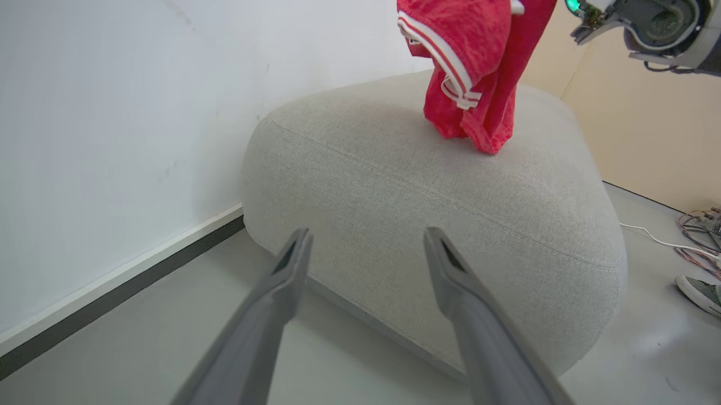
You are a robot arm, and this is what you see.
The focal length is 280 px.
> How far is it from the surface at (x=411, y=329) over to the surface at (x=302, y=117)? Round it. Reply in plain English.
Between the surface at (x=411, y=329) and the surface at (x=302, y=117), the distance is 34 cm.
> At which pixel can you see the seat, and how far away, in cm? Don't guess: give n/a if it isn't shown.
(x=428, y=214), 32 cm
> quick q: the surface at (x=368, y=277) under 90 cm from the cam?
Yep
